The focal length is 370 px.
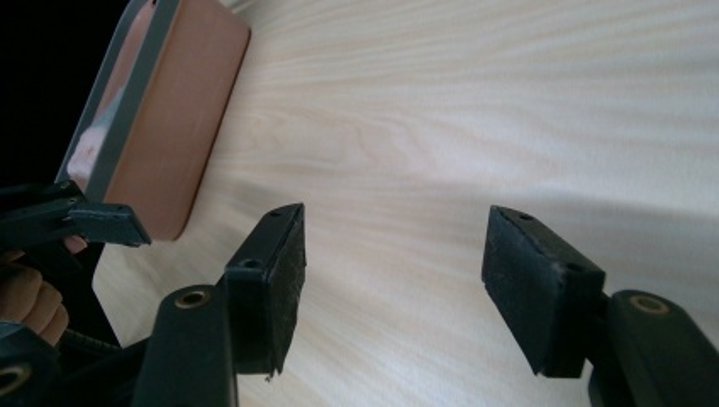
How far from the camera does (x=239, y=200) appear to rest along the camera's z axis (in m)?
0.306

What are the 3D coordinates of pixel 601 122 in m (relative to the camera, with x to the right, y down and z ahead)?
(0.089, -0.030, 0.135)

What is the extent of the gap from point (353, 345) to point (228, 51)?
0.323 m

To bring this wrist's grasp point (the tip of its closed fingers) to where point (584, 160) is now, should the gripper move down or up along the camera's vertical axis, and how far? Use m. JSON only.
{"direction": "up", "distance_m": 0.022}

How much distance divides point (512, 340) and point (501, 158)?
73 millimetres

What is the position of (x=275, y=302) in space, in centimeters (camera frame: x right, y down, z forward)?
(-1.7, 2.0, 7.3)

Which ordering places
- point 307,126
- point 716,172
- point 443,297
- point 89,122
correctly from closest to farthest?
1. point 716,172
2. point 443,297
3. point 307,126
4. point 89,122

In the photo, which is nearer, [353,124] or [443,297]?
[443,297]

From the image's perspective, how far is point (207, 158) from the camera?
372 millimetres

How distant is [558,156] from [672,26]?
0.056 m

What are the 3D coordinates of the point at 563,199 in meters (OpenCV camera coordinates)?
(0.076, -0.002, 0.136)

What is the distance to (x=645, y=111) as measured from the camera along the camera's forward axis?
0.126 m

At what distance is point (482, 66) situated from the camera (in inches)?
7.03

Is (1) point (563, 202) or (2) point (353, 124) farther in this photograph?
(2) point (353, 124)

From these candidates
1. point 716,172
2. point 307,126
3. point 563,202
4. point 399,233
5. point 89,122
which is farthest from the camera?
point 89,122

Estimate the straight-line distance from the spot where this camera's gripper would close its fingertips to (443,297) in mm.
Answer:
63

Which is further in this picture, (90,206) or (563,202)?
(90,206)

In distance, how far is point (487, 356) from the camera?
13.9cm

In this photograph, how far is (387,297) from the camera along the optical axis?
17.7cm

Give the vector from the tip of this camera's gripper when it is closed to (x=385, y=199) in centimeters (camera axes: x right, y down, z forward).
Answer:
(0.5, -0.9, 8.4)

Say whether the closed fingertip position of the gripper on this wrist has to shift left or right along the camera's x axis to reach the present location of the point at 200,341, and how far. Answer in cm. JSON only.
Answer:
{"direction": "left", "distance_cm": 3.3}

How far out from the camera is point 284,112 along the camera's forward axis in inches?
11.75

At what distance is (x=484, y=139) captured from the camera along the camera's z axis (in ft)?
0.545

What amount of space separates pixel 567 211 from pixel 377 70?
5.75 inches

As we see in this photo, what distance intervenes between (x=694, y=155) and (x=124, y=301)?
0.508 meters

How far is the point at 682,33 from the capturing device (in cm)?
12.6
